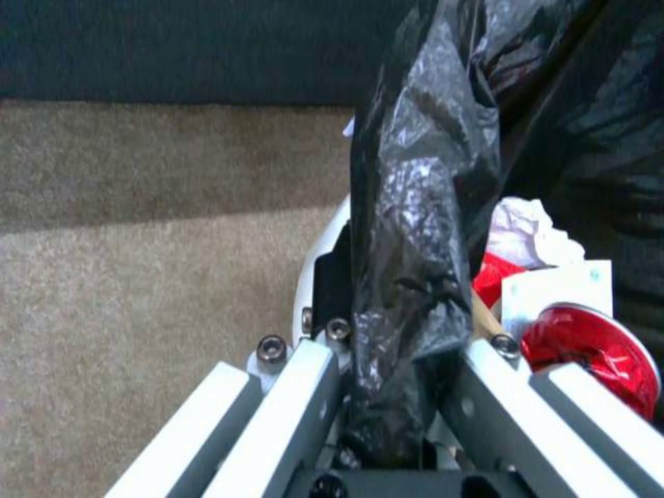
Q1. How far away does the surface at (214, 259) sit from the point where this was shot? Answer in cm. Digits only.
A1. 42.1

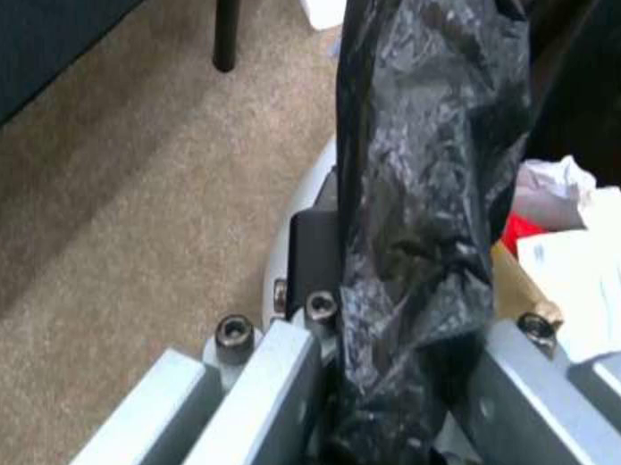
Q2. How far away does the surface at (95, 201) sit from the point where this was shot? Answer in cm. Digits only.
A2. 43.3

